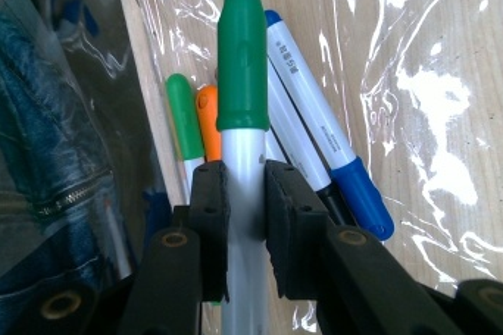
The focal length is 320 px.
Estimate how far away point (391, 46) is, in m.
0.17
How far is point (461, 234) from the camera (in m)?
0.18
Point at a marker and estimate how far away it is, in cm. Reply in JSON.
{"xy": [349, 174], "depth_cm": 16.4}
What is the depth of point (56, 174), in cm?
22.6
